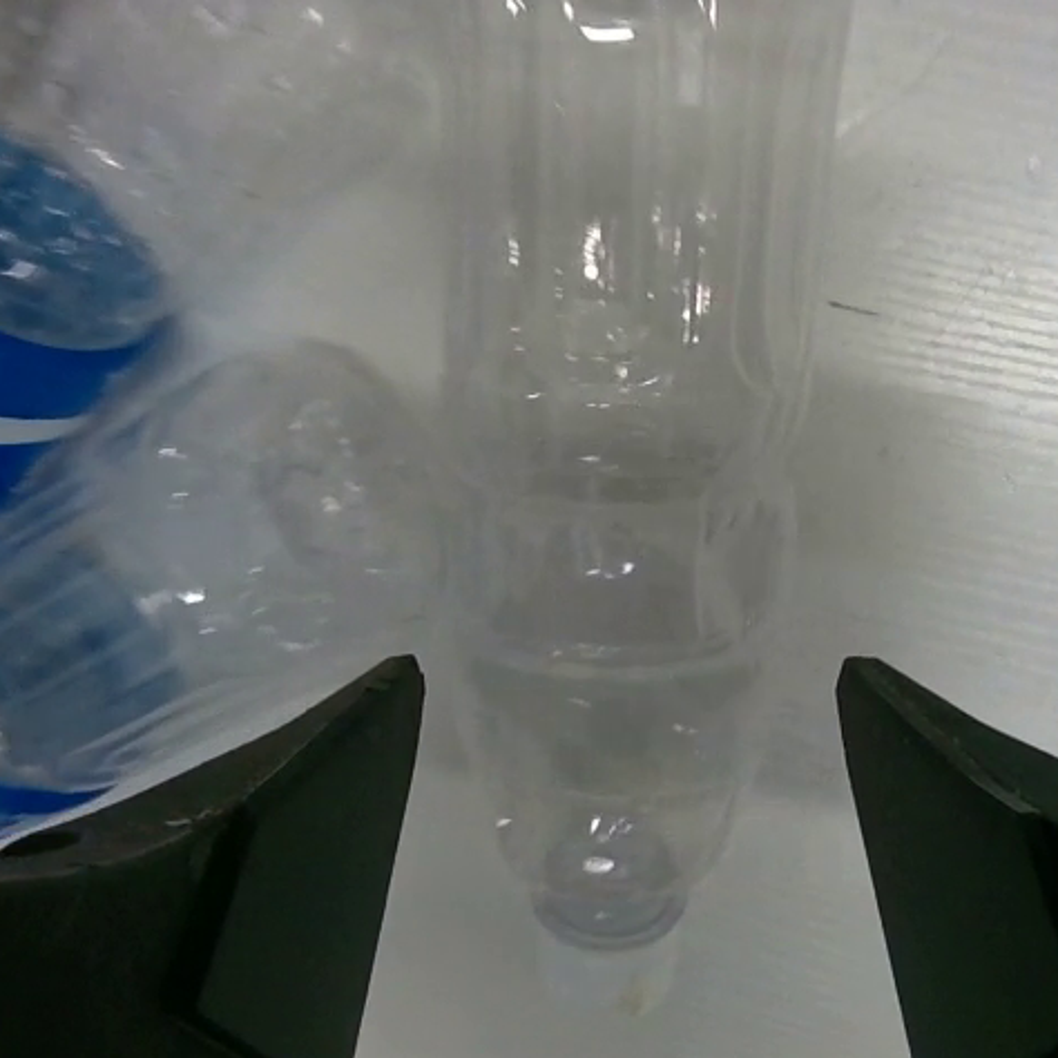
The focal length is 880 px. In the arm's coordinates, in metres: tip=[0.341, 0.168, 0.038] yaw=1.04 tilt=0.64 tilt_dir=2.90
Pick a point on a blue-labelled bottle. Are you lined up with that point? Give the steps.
Blue-labelled bottle: at (3, 382)
Going straight down, the gripper lands at: (678, 591)
Error right in the picture ≈ -0.121 m
Error up in the picture ≈ 0.050 m
Picture right, in the arm's axes = (cos(yaw), sin(yaw)) = (cos(1.04), sin(1.04)) = (0.506, 0.862)
Picture up, in the arm's axes = (-sin(yaw), cos(yaw)) = (-0.862, 0.506)
Move = error right · picture right + error up · picture up = -0.121 · (0.506, 0.862) + 0.050 · (-0.862, 0.506) = (-0.104, -0.079) m
Goal = tip + move = (0.341, 0.168) + (-0.104, -0.079) = (0.237, 0.089) m
Length of the move = √((-0.104)² + (-0.079)²) = 0.131 m
Lined up (within 0.02 m)? 0.131 ≥ 0.02, so no
